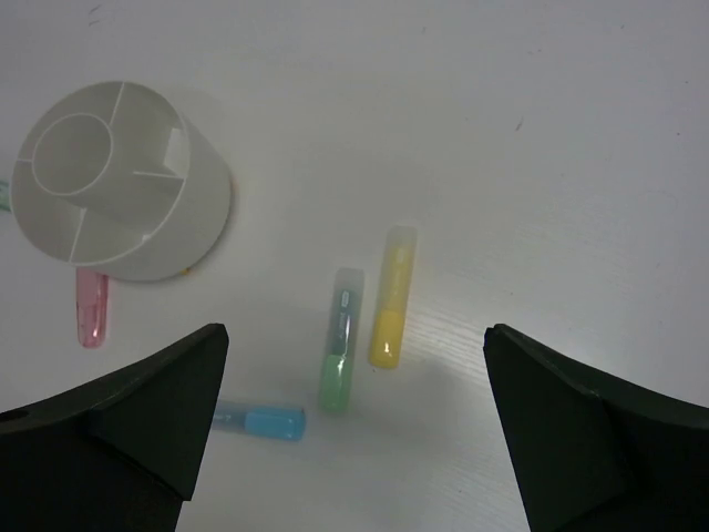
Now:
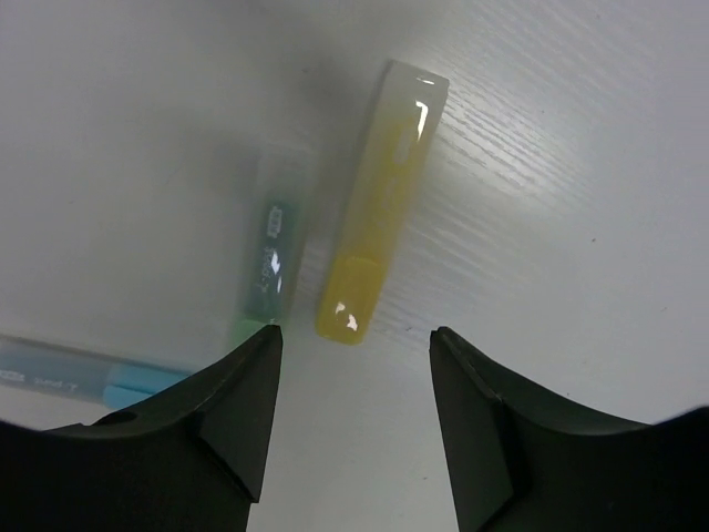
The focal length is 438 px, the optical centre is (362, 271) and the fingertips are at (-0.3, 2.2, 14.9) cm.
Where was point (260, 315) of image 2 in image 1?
[339, 351]
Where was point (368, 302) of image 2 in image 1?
[397, 337]
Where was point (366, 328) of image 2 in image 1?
[398, 356]
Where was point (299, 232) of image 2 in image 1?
[357, 309]
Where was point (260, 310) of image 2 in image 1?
[340, 348]
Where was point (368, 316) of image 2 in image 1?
[398, 347]
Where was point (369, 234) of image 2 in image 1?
[392, 300]
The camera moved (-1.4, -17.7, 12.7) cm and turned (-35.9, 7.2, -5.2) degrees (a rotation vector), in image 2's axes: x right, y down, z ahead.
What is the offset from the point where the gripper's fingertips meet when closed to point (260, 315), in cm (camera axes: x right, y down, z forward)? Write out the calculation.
In image 1: (339, 351)
Lens distortion: small
Corrected for the turn = (339, 351) rotated by (35.9, -7.2, 5.2) degrees = (282, 55)
Shift in y = 55 - 315 = -260 px
Pixels from centre = 55 - 271 = -216 px
Depth = (focal length × move down - pixels from centre × move ahead) / shift = (438 × (-17.7) - (-216) × 12.7) / (-260) = (-7752.6 - (-2743.2)) / (-260) = -5009.4 / (-260) = 19.3 cm
Right of the camera = (x - centre x) × depth / focal length = (260 - 362) × 19.3 / 438 = -4.5 cm
Down from the camera = (y - centre y) × depth / focal length = (315 - 271) × 19.3 / 438 = 1.9 cm
Offset = (right, down, depth) - fingertips = (-4.5, 1.9, 19.3) - (-0.3, 2.2, 14.9) = (-4.2, -0.3, 4.4) cm
Would the fingertips close on that exact spot? no
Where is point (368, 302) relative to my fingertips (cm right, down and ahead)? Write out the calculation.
In image 1: (397, 337)
Lens distortion: small
Corrected for the turn = (397, 337) rotated by (35.9, -7.2, 5.2) degrees = (348, 45)
Shift in y = 45 - 302 = -257 px
Pixels from centre = 45 - 271 = -226 px
Depth = (focal length × move down - pixels from centre × move ahead) / shift = (438 × (-17.7) - (-226) × 12.7) / (-257) = (-7752.6 - (-2870.2)) / (-257) = -4882.4 / (-257) = 19.0 cm
Right of the camera = (x - centre x) × depth / focal length = (368 - 362) × 19.0 / 438 = 0.3 cm
Down from the camera = (y - centre y) × depth / focal length = (302 - 271) × 19.0 / 438 = 1.3 cm
Offset = (right, down, depth) - fingertips = (0.3, 1.3, 19.0) - (-0.3, 2.2, 14.9) = (0.6, -0.9, 4.1) cm
Would the fingertips close on that exact spot? no
